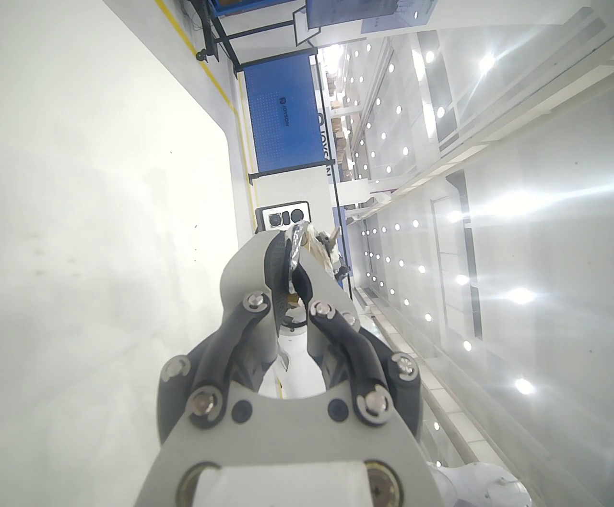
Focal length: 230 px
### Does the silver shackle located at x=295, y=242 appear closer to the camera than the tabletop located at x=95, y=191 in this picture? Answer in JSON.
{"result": true}

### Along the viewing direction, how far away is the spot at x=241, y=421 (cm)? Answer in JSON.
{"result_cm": 6.1}

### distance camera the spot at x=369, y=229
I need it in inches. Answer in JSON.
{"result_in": 281.3}

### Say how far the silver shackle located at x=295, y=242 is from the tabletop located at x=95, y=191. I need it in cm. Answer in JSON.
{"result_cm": 24.6}

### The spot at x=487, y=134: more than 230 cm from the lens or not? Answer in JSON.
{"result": true}

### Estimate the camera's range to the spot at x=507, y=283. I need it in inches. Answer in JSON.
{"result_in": 151.4}

